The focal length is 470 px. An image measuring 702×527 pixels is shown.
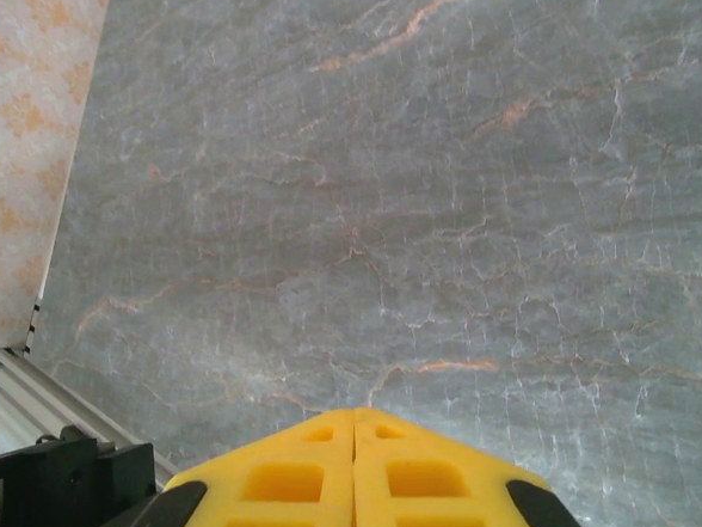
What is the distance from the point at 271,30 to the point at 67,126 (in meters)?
0.400

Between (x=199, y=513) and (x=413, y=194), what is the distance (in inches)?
11.99

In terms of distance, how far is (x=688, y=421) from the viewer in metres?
0.248

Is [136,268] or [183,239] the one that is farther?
[136,268]

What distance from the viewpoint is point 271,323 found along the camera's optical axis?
0.403 m

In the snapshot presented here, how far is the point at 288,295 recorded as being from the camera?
15.58 inches

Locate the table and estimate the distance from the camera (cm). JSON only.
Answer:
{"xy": [447, 208], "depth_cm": 32.9}

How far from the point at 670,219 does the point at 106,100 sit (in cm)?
59.8

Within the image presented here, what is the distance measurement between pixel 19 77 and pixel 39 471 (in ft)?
2.124

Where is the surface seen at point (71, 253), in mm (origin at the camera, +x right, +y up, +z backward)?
(-349, 12, -579)

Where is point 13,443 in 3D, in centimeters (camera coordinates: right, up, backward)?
(-43.4, -23.2, -60.3)

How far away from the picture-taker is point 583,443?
0.896 feet

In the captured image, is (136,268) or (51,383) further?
(51,383)

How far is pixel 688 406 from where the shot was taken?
0.249 meters

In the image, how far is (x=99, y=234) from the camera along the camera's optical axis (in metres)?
0.550

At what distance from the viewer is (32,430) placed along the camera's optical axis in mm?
585

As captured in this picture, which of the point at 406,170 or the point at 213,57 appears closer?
the point at 406,170

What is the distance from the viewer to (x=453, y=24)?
0.337 m
